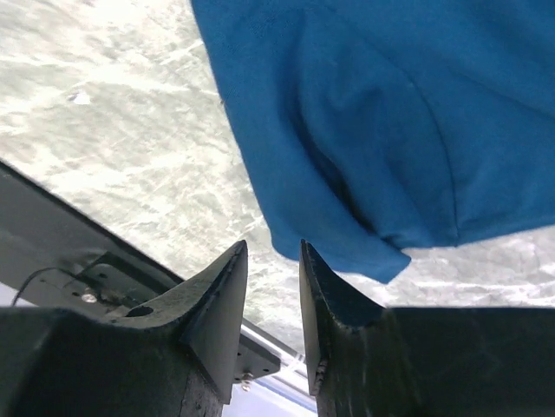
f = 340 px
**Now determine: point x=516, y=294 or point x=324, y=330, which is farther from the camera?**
point x=516, y=294

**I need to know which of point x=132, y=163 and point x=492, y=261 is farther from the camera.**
point x=492, y=261

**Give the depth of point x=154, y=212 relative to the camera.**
~8.5 inches

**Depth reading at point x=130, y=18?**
~5.6 inches

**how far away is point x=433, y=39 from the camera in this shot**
~5.6 inches

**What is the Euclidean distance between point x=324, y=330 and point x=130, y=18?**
~5.8 inches

